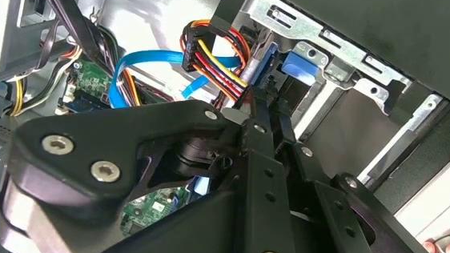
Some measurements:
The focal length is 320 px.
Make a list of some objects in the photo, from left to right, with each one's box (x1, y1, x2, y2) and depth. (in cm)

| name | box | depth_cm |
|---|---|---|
| green circuit board | [77, 61, 111, 99] | 32.3 |
| blue flat cable | [109, 50, 240, 108] | 14.3 |
| green circuit board | [121, 187, 189, 237] | 39.9 |
| multicolored power cable | [180, 20, 251, 101] | 16.4 |
| blue flat cable | [182, 76, 209, 99] | 25.9 |
| blue plastic latch | [282, 53, 318, 86] | 15.1 |

